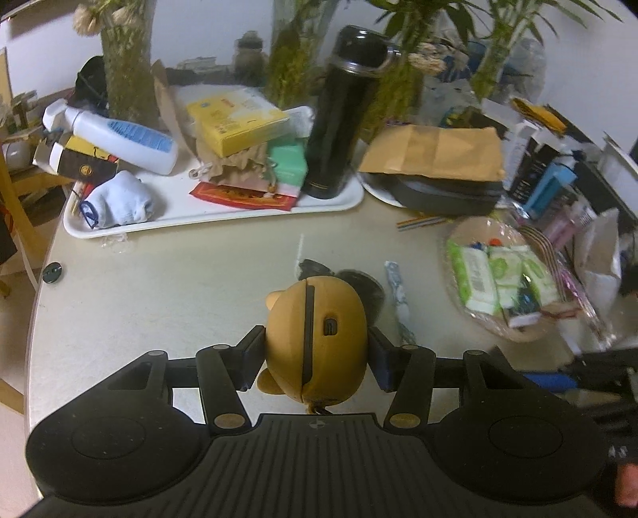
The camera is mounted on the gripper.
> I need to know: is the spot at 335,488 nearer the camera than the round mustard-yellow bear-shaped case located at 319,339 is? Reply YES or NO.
YES
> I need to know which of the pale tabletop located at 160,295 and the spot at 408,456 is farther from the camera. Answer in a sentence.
Out of the pale tabletop located at 160,295 and the spot at 408,456, the one further from the camera is the pale tabletop located at 160,295.
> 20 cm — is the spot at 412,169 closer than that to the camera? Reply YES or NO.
NO
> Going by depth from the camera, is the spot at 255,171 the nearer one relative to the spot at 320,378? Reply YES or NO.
NO
